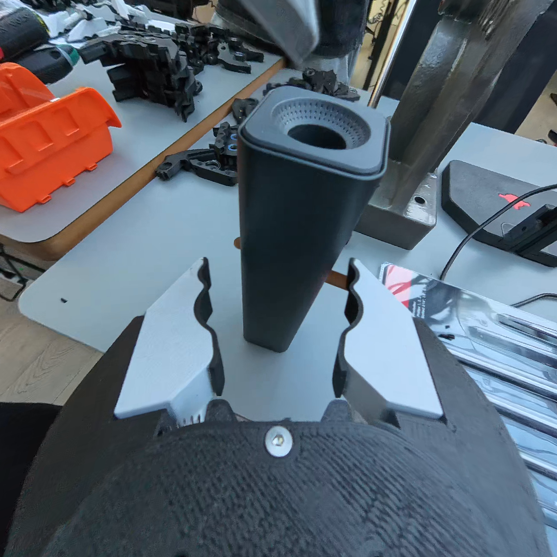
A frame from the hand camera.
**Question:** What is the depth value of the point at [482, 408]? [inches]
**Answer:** I'd say 2.3 in.

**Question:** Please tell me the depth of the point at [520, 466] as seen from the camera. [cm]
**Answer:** Maybe 4.9 cm.

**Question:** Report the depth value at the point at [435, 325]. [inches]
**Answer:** 9.9 in.

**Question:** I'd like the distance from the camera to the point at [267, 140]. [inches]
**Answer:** That's 2.7 in.

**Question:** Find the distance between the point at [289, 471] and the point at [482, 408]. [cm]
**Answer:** 5.2 cm or so.

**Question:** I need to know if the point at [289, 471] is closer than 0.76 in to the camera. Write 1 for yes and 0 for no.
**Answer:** 0

